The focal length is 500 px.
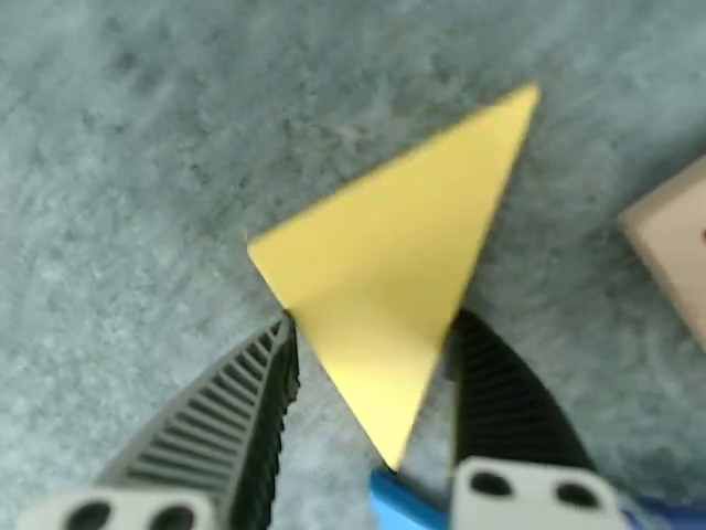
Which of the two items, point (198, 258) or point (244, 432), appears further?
point (198, 258)

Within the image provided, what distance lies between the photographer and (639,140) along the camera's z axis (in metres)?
0.117

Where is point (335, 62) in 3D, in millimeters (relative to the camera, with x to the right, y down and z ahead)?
(-3, -49, 118)

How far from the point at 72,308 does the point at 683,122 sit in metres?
0.172

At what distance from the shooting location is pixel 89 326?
0.507ft

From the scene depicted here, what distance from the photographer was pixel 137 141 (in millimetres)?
133

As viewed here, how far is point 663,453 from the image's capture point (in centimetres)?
14.4

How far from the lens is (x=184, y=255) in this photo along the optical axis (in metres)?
0.142

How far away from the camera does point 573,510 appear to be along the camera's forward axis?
0.234 ft

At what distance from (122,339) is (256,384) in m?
0.073

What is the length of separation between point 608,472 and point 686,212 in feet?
0.265

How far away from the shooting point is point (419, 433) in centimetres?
15.3

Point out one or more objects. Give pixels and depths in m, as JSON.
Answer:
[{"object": "yellow triangle", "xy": [397, 266], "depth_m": 0.126}]

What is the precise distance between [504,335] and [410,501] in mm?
62

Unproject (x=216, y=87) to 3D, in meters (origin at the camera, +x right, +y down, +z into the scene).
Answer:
(-0.033, -0.045, 0.124)

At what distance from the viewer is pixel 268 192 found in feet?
0.436

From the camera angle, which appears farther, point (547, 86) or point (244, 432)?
point (547, 86)

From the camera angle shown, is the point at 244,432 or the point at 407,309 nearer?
the point at 244,432
